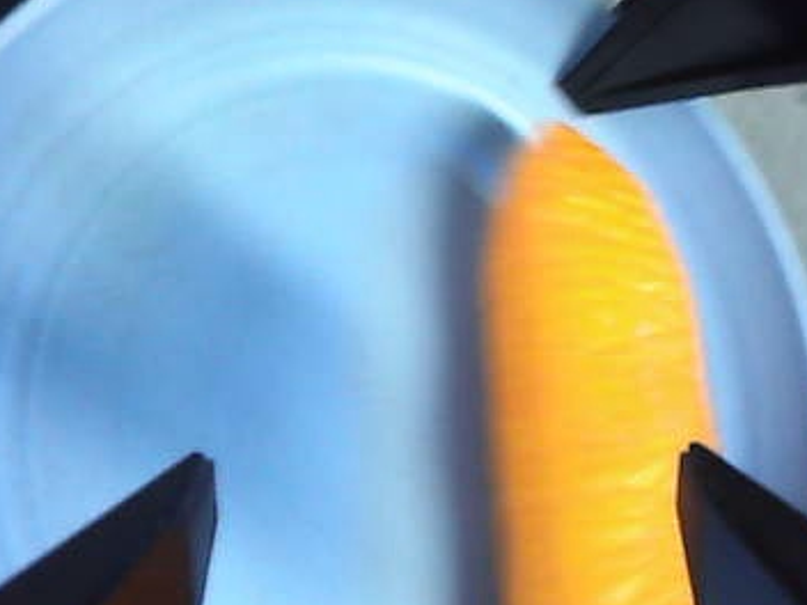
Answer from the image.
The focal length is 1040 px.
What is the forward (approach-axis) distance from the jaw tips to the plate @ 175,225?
Approximately 0.121 m.
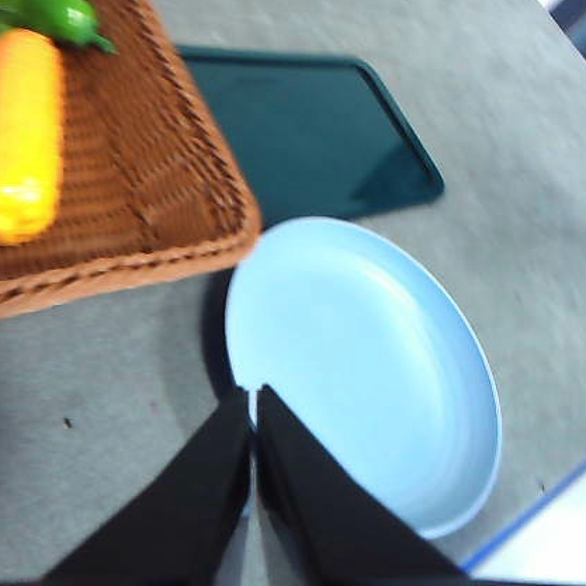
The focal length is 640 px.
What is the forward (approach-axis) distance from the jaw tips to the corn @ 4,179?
Approximately 0.174 m.
